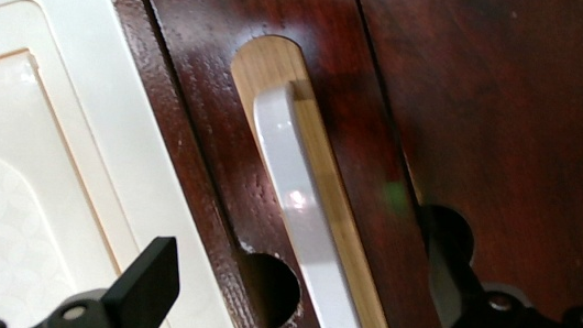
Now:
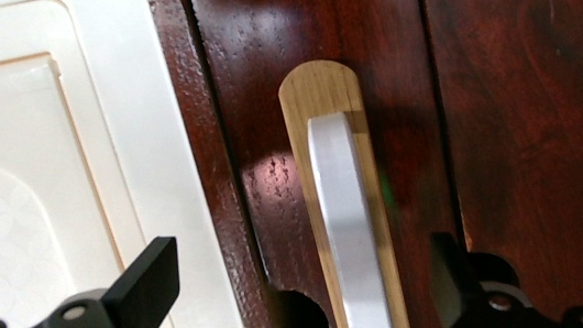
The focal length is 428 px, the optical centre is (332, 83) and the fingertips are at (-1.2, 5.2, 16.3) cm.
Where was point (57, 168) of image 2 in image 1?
[42, 152]
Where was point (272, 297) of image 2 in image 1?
[244, 261]
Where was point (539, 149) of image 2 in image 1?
[475, 103]
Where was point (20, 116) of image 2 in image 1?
[6, 107]
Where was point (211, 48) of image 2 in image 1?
[168, 34]
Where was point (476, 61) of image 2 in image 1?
[406, 26]
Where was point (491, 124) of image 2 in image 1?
[427, 83]
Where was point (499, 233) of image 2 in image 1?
[447, 186]
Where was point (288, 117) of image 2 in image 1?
[241, 89]
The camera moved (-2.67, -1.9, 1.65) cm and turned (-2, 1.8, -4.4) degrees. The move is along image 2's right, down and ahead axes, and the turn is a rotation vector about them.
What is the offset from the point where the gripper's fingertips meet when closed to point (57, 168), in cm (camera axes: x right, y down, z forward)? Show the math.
Same point in image 1: (42, 152)
Lens distortion: small
Corrected for the turn = (42, 152) rotated by (2, -1.8, 4.4) degrees = (19, 115)
Shift in y = 115 - 168 = -53 px
Pixels from centre = 115 - 83 = 32 px
Depth = (focal length * move down - pixels from centre * move ahead) / shift = (428 * (-1.9) - 32 * 1.65) / (-53) = (-813.2 - 52.8) / (-53) = -866 / (-53) = 16.3 cm
Right of the camera = (x - centre x) * depth / focal length = (57 - 332) * 16.3 / 428 = -10.5 cm
Down from the camera = (y - centre y) * depth / focal length = (168 - 83) * 16.3 / 428 = 3.2 cm
From the fingertips = (right, down, depth) - fingertips = (-10.5, 3.2, 16.3) - (-1.2, 5.2, 16.3) = (-9.3, -2.0, 0.0) cm
Would closing now pinch that exact spot? no
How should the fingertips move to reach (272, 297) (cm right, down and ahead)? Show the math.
Same point in image 1: (244, 261)
Lens distortion: small
Corrected for the turn = (244, 261) rotated by (2, -1.8, 4.4) degrees = (218, 237)
Shift in y = 237 - 297 = -60 px
Pixels from centre = 237 - 83 = 154 px
Depth = (focal length * move down - pixels from centre * move ahead) / shift = (428 * (-1.9) - 154 * 1.65) / (-60) = (-813.2 - 254.1) / (-60) = -1067.3 / (-60) = 17.8 cm
Right of the camera = (x - centre x) * depth / focal length = (272 - 332) * 17.8 / 428 = -2.5 cm
Down from the camera = (y - centre y) * depth / focal length = (297 - 83) * 17.8 / 428 = 8.9 cm
From the fingertips = (right, down, depth) - fingertips = (-2.5, 8.9, 17.8) - (-1.2, 5.2, 16.3) = (-1.3, 3.7, 1.5) cm
Would closing now pinch that exact spot? no
